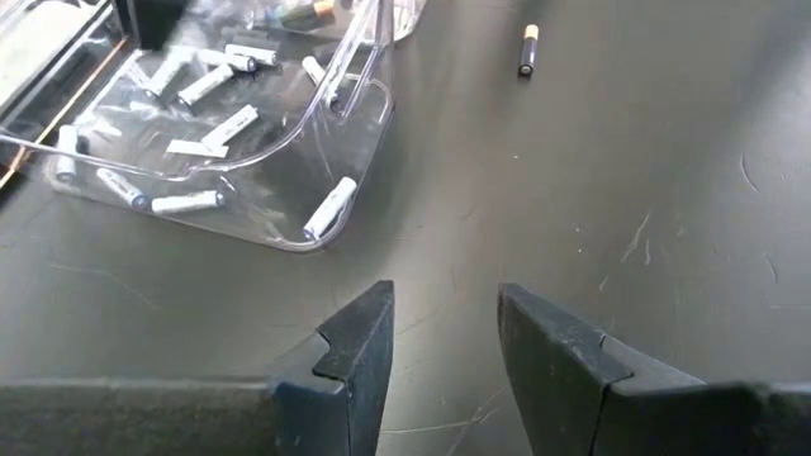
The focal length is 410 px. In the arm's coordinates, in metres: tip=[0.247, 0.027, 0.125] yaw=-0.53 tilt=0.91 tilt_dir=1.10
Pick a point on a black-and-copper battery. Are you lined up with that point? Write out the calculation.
Black-and-copper battery: pixel (530, 32)
Going straight down, the gripper lands at: (448, 392)
Gap right in the image ≈ 0.076 m
Gap up in the image ≈ 0.259 m
Image right, in the arm's axes = (cos(yaw), sin(yaw)) = (cos(-0.53), sin(-0.53)) = (0.863, -0.506)
Image up, in the arm's axes = (-sin(yaw), cos(yaw)) = (0.506, 0.863)
Move = gap right · image right + gap up · image up = 0.076 · (0.863, -0.506) + 0.259 · (0.506, 0.863) = (0.197, 0.185) m
Target = tip + move = (0.247, 0.027) + (0.197, 0.185) = (0.444, 0.212) m
Length of the move = √(0.197² + 0.185²) = 0.270 m
Lined up (within 0.02 m)? 0.270 ≥ 0.02, so no
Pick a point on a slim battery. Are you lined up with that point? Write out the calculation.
Slim battery: pixel (204, 200)
Going straight down, the gripper lands at: (448, 392)
Gap right in the image ≈ -0.150 m
Gap up in the image ≈ 0.114 m
Image right, in the arm's axes = (cos(yaw), sin(yaw)) = (cos(-0.53), sin(-0.53)) = (0.863, -0.506)
Image up, in the arm's axes = (-sin(yaw), cos(yaw)) = (0.506, 0.863)
Move = gap right · image right + gap up · image up = -0.150 · (0.863, -0.506) + 0.114 · (0.506, 0.863) = (-0.072, 0.174) m
Target = tip + move = (0.247, 0.027) + (-0.072, 0.174) = (0.175, 0.201) m
Length of the move = √((-0.072)² + 0.174²) = 0.188 m
Lined up (within 0.02 m)? 0.188 ≥ 0.02, so no
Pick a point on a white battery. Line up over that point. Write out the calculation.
White battery: pixel (327, 210)
Going straight down, the gripper lands at: (448, 392)
Gap right in the image ≈ -0.069 m
Gap up in the image ≈ 0.104 m
Image right, in the arm's axes = (cos(yaw), sin(yaw)) = (cos(-0.53), sin(-0.53)) = (0.863, -0.506)
Image up, in the arm's axes = (-sin(yaw), cos(yaw)) = (0.506, 0.863)
Move = gap right · image right + gap up · image up = -0.069 · (0.863, -0.506) + 0.104 · (0.506, 0.863) = (-0.007, 0.125) m
Target = tip + move = (0.247, 0.027) + (-0.007, 0.125) = (0.240, 0.152) m
Length of the move = √((-0.007)² + 0.125²) = 0.125 m
Already lined up (within 0.02 m)? 0.125 ≥ 0.02, so no
